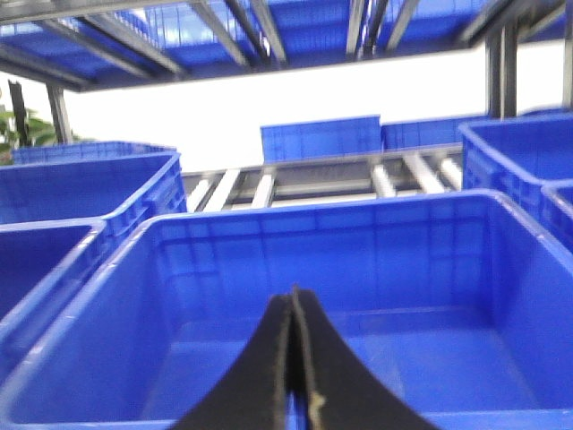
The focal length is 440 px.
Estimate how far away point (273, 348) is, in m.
0.09
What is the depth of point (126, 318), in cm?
46.2
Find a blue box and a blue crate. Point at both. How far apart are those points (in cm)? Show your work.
Blue box: at (48, 259), depth ≈ 58.5 cm
Blue crate: at (349, 136), depth ≈ 156.2 cm
Offset in the image plane ≈ 62.6 cm
Depth offset = 156.2 - 58.5 = 97.7 cm
Distance = √(offset in the image plane² + depth offset²) = √(62.6² + 97.7²) = 116.0 cm
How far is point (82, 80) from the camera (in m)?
2.14
